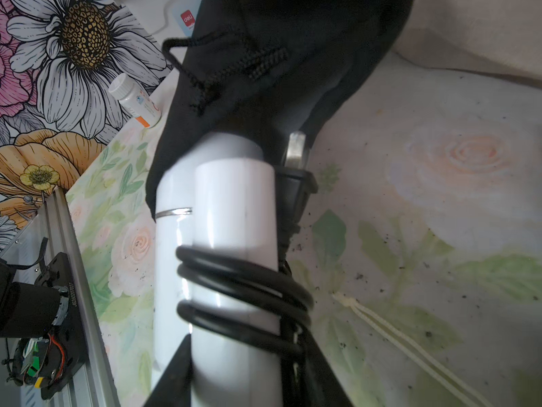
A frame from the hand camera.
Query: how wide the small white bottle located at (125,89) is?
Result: 4.1cm or so.
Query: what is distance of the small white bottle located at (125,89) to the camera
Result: The small white bottle located at (125,89) sits about 36.7cm away.
